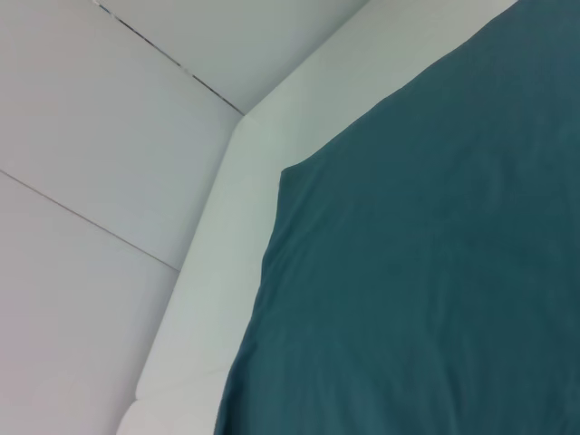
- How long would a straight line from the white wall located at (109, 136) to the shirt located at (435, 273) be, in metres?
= 0.675
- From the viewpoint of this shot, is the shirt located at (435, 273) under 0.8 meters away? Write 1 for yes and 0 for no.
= 1
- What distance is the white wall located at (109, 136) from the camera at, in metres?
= 0.914
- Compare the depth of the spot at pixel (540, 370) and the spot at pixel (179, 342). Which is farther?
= spot at pixel (179, 342)
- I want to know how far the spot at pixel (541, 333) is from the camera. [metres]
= 0.314
